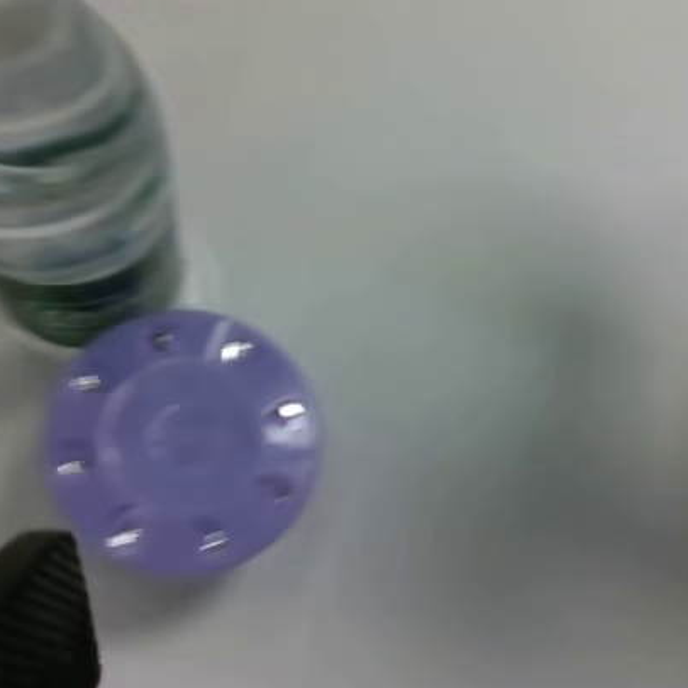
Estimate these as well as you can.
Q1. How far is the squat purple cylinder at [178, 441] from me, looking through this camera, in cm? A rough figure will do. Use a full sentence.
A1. From the viewpoint of this photo, the squat purple cylinder at [178, 441] is 27 cm away.

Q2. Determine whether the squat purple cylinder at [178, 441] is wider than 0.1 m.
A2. no

